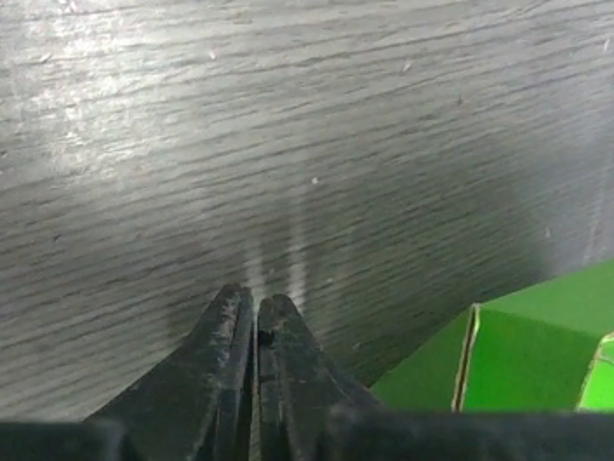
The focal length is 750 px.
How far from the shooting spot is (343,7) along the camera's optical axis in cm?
14.7

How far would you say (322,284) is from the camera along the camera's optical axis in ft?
0.561

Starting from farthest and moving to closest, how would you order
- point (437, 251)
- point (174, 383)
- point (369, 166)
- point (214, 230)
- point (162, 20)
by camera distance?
point (437, 251)
point (369, 166)
point (214, 230)
point (162, 20)
point (174, 383)

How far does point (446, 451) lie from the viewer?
1.31 inches

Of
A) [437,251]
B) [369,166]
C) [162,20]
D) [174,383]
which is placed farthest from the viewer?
[437,251]

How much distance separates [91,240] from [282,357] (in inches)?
1.78

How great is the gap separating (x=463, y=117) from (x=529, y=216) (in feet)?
0.160

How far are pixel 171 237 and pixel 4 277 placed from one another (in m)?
0.031

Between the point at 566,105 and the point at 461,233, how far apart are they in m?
0.048

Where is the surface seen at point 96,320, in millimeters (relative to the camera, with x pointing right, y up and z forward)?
(-38, -16, 135)

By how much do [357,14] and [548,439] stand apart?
0.127 m

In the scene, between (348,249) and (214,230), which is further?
(348,249)

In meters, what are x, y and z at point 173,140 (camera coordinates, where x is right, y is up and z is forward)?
(-0.024, 0.016, 0.132)

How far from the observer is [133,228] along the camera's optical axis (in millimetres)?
133

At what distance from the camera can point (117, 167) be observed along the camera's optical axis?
0.418ft

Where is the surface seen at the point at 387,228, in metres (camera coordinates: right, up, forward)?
(0.019, 0.000, 0.179)

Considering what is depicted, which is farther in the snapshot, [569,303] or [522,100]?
[522,100]

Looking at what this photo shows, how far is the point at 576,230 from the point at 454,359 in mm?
123

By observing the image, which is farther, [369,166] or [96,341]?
[369,166]

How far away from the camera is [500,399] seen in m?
0.124

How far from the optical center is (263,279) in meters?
0.158

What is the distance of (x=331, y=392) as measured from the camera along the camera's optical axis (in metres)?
0.091

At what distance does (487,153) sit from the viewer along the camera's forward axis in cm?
19.4
